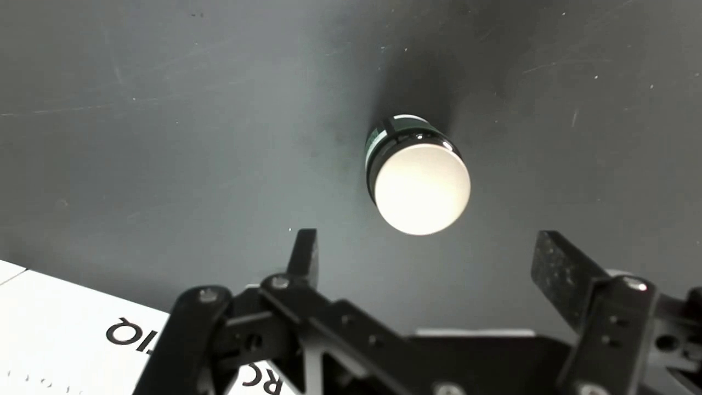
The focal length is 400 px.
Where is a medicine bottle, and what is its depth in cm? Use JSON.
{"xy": [420, 181], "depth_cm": 22.3}
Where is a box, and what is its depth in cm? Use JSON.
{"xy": [72, 341], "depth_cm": 34.2}
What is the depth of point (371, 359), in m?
0.08
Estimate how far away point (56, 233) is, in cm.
37.4
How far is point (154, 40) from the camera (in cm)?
31.7
